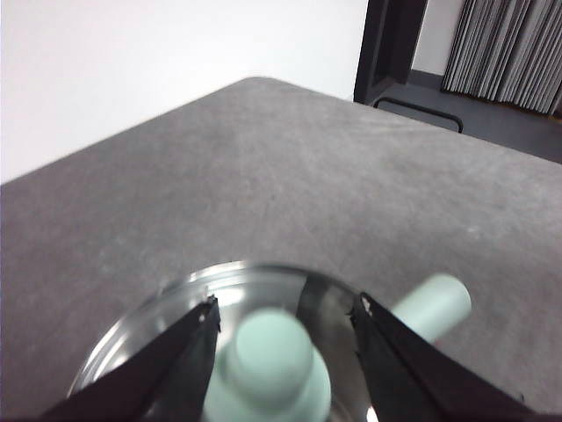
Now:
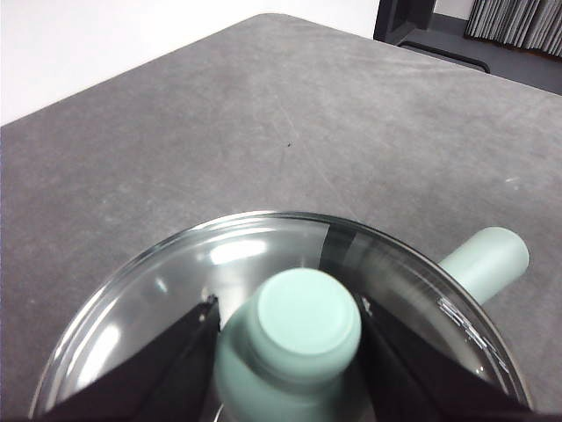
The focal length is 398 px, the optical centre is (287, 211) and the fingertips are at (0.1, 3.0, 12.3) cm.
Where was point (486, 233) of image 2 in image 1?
[434, 281]
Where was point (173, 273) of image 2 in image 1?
[170, 317]
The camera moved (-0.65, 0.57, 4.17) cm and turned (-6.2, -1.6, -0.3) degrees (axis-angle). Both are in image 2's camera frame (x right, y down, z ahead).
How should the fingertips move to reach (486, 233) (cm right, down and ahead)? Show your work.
In image 1: (434, 281)
Lens distortion: small
Corrected for the turn = (434, 281) rotated by (6.2, 1.6, 0.3) degrees = (444, 239)
Parallax in x = 444 - 486 = -42 px
Pixels from centre = 444 - 287 = 157 px
Depth = (focal length × move right - pixels from centre × move ahead) / parallax = (398 × (-0.65) - 157 × 4.17) / (-42) = (-258.7 - 654.69) / (-42) = -913.39 / (-42) = 21.7 cm
Right of the camera = (x - centre x) × depth / focal length = (486 - 287) × 21.7 / 398 = 10.8 cm
Down from the camera = (y - centre y) × depth / focal length = (233 - 211) × 21.7 / 398 = 1.2 cm
From the fingertips = (right, down, depth) - fingertips = (10.8, 1.2, 21.7) - (0.1, 3.0, 12.3) = (10.7, -1.8, 9.4) cm
Between the fingers? no
